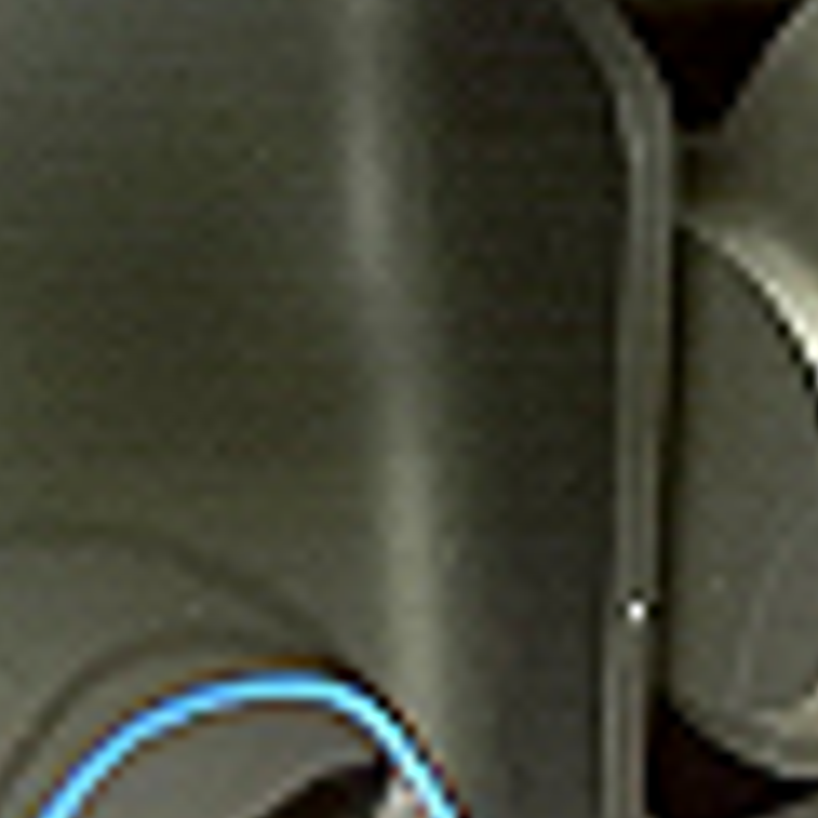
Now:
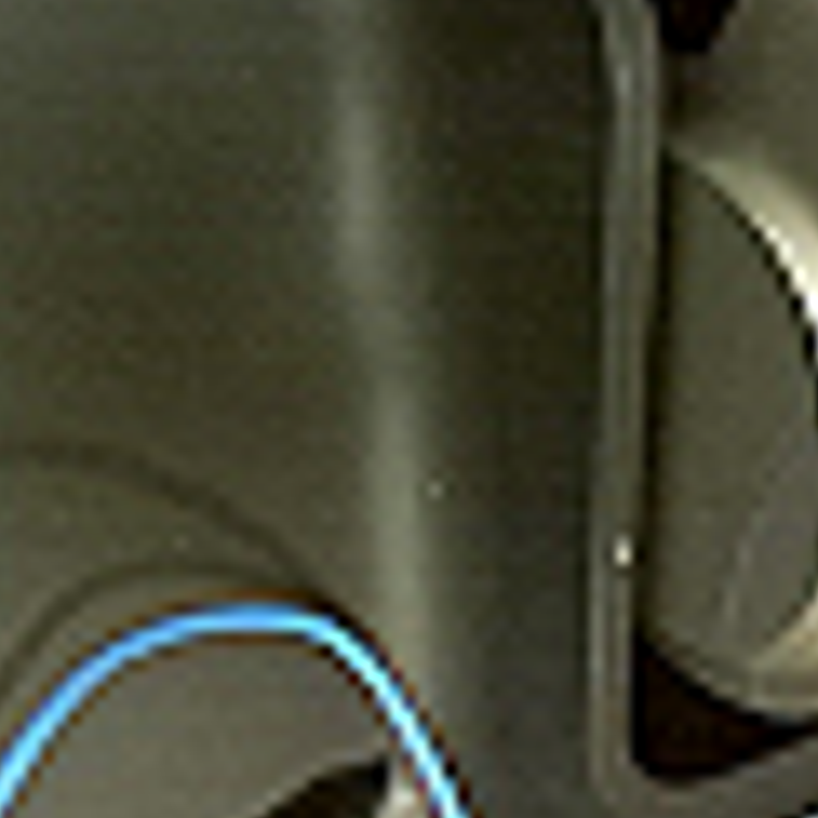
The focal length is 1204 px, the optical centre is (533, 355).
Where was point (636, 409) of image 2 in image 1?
[649, 475]
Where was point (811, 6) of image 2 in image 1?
out of view
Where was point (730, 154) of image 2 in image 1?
[744, 228]
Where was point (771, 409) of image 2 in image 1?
[785, 477]
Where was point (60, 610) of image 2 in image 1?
[73, 683]
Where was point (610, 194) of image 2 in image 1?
[622, 265]
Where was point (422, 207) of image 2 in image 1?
[433, 275]
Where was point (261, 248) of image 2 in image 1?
[273, 318]
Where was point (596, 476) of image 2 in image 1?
[609, 542]
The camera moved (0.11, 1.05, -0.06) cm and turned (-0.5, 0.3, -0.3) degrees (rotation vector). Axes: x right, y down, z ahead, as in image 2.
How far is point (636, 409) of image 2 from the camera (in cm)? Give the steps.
Same point in image 1: (649, 475)
Lens distortion: small
Corrected for the turn = (649, 475) rotated by (0.5, -0.3, 0.3) degrees = (642, 465)
Disparity in y = 465 - 409 = 56 px
Pixels from centre = 465 - 355 = 110 px
Depth = (focal length * move down - pixels from centre * move ahead) / disparity = (1204 * 1.05 - 110 * (-0.06)) / 56 = (1264.2 - (-6.6)) / 56 = 1270.8 / 56 = 22.7 cm
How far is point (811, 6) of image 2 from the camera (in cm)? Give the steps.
Same point in image 1: out of view, so can't triangulate
Depth by eye ~ 19.1 cm
